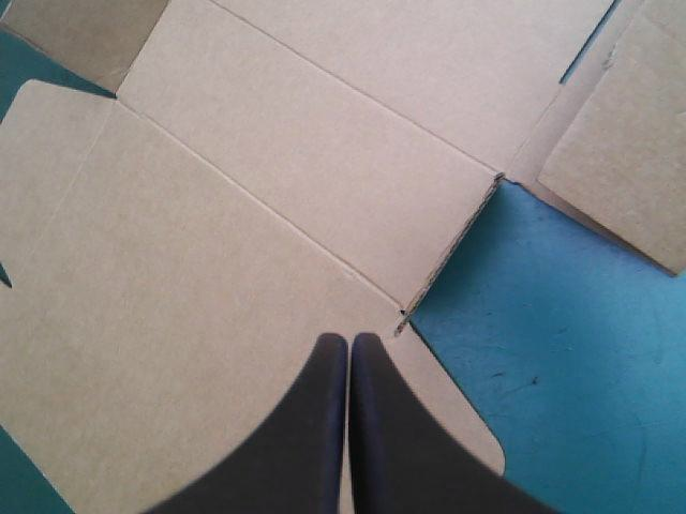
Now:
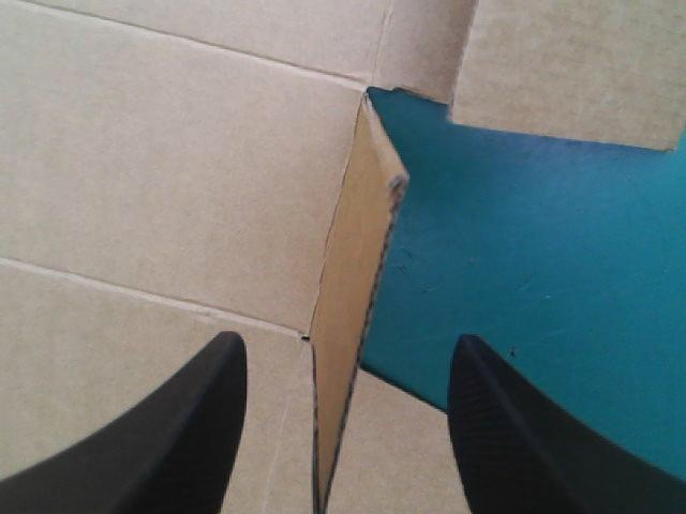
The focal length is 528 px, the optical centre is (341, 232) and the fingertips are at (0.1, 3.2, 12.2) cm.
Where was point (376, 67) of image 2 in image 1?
[509, 168]
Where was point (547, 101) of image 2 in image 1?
[592, 195]
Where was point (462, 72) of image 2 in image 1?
[552, 158]
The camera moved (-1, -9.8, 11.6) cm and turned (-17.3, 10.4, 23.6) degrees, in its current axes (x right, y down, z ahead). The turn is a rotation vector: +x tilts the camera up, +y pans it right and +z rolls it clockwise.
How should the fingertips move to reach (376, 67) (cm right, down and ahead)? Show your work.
In image 1: (509, 168)
Lens distortion: small
With the camera's turn undone = (509, 168) rotated by (17.3, -10.4, -23.6) degrees = (346, -44)
Parallax in y = -44 - 67 = -111 px
Pixels from centre = -44 - 232 = -276 px
Depth = (focal length · move down - pixels from centre · move ahead) / parallax = (528 · (-9.8) - (-276) · 11.6) / (-111) = (-5174.4 - (-3201.6)) / (-111) = -1972.8 / (-111) = 17.8 cm
Right of the camera = (x - centre x) · depth / focal length = (376 - 341) · 17.8 / 528 = 1.2 cm
Down from the camera = (y - centre y) · depth / focal length = (67 - 232) · 17.8 / 528 = -5.6 cm
From the fingertips = (right, down, depth) - fingertips = (1.2, -5.6, 17.8) - (0.1, 3.2, 12.2) = (1.1, -8.8, 5.6) cm
Between the fingers? no
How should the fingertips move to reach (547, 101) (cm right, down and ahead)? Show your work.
In image 1: (592, 195)
Lens distortion: small
With the camera's turn undone = (592, 195) rotated by (17.3, -10.4, -23.6) degrees = (433, -46)
Parallax in y = -46 - 101 = -147 px
Pixels from centre = -46 - 232 = -278 px
Depth = (focal length · move down - pixels from centre · move ahead) / parallax = (528 · (-9.8) - (-278) · 11.6) / (-147) = (-5174.4 - (-3224.8)) / (-147) = -1949.6 / (-147) = 13.3 cm
Right of the camera = (x - centre x) · depth / focal length = (547 - 341) · 13.3 / 528 = 5.2 cm
Down from the camera = (y - centre y) · depth / focal length = (101 - 232) · 13.3 / 528 = -3.3 cm
From the fingertips = (right, down, depth) - fingertips = (5.2, -3.3, 13.3) - (0.1, 3.2, 12.2) = (5.1, -6.5, 1.1) cm
Between the fingers? no
